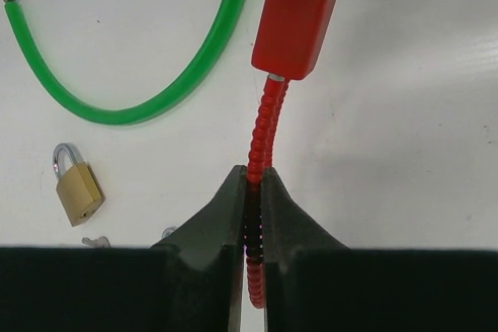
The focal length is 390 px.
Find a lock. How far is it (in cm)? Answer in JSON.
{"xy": [81, 196], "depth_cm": 33.9}
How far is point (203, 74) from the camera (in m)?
0.26
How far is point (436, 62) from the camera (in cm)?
18.0
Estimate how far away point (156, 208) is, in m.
0.30
